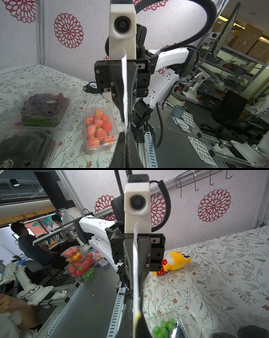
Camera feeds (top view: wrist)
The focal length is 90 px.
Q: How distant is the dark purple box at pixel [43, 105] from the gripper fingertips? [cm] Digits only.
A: 38.5
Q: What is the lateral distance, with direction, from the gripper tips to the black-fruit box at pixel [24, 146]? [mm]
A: 263 to the left
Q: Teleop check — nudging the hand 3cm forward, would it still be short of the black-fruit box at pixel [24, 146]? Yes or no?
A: Yes
